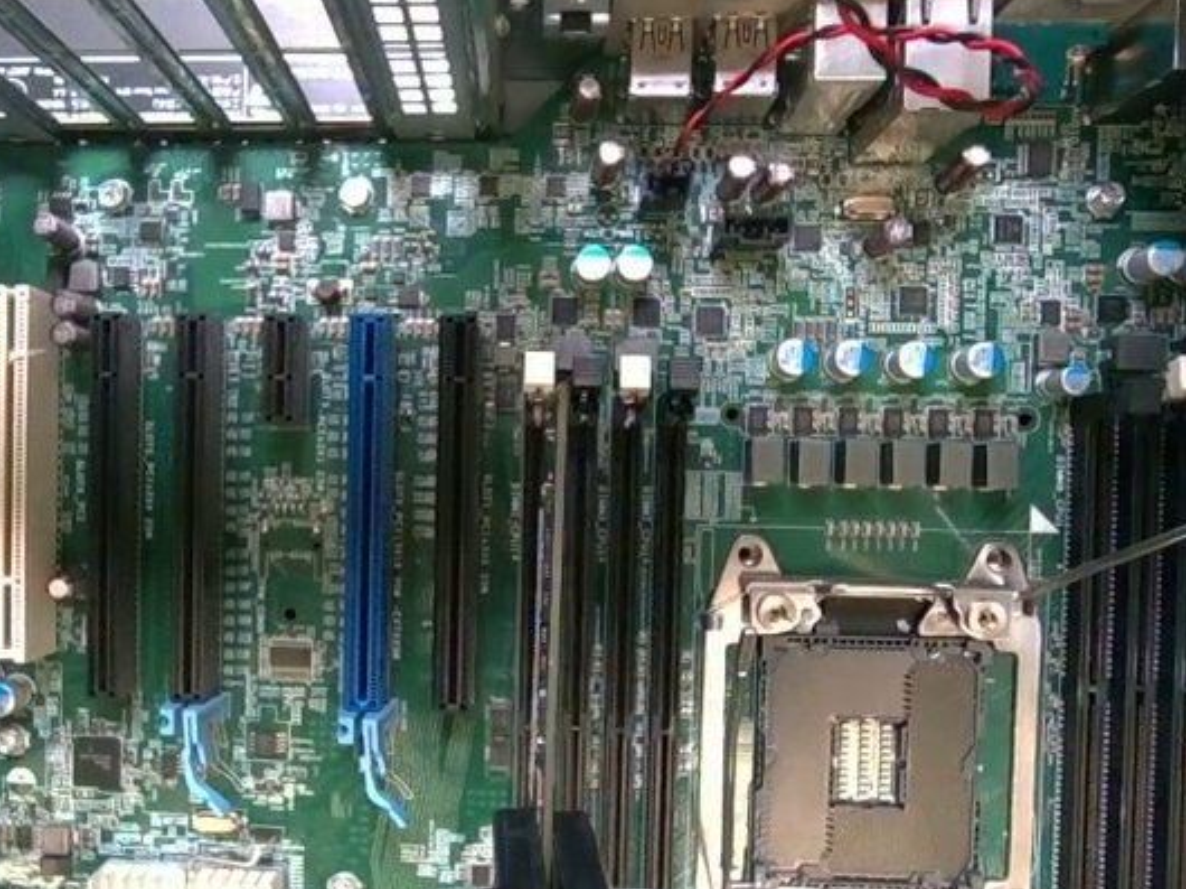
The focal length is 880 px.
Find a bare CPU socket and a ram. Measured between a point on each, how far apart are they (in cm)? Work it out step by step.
Bare CPU socket: pixel (864, 766), depth ≈ 20.3 cm
Ram: pixel (544, 605), depth ≈ 20.6 cm
Difference in the image plane ≈ 8.3 cm
Depth difference = 20.6 - 20.3 = 0.3 cm
Distance = √(difference in the image plane² + depth difference²) = √(8.3² + 0.3²) = 8.3 cm
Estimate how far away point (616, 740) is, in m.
0.205
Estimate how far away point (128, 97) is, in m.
0.192
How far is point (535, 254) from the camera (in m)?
0.207
